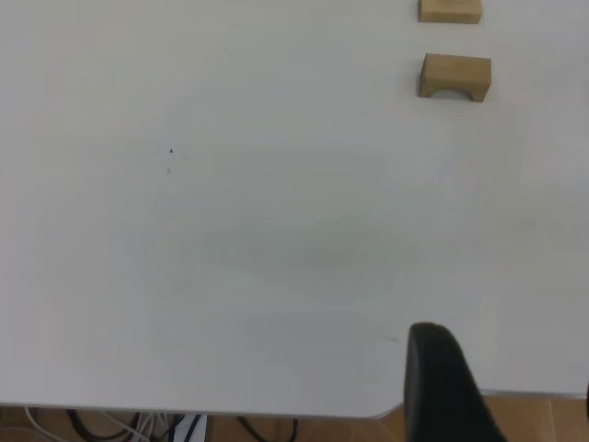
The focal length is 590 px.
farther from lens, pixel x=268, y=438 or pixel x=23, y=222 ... Pixel x=268, y=438.
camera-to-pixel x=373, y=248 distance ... 50.7 centimetres.
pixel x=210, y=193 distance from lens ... 53.6 centimetres.
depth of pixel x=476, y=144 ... 54.6 centimetres.
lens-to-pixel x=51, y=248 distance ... 52.0 centimetres.
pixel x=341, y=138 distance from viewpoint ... 55.5 centimetres.
